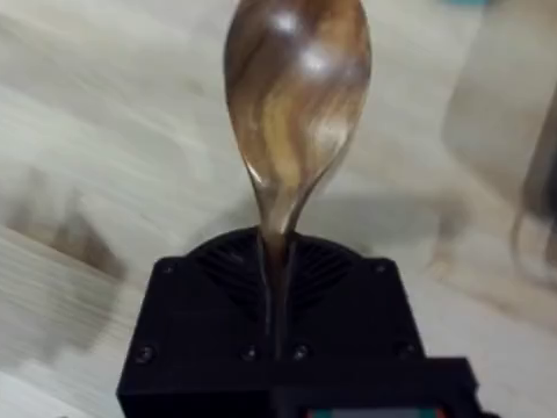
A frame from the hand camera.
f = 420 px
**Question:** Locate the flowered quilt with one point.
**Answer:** not in the image

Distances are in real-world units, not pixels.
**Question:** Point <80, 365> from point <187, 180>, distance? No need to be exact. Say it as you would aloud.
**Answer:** one hundred fifty millimetres

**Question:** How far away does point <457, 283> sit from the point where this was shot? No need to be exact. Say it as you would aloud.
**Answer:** three hundred six millimetres

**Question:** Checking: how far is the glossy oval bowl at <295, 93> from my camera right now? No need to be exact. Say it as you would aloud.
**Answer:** one hundred seventy-nine millimetres

